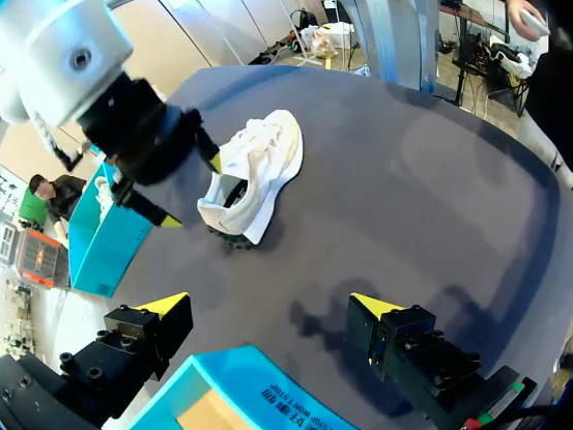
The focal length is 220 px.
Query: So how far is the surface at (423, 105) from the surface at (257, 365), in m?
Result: 0.592 meters
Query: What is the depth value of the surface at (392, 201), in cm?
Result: 33.1 centimeters
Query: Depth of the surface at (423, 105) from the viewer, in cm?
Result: 38.0 centimeters
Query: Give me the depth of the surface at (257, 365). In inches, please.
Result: 10.1 inches
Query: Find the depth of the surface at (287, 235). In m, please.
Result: 0.372 meters
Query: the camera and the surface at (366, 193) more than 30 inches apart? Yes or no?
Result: No
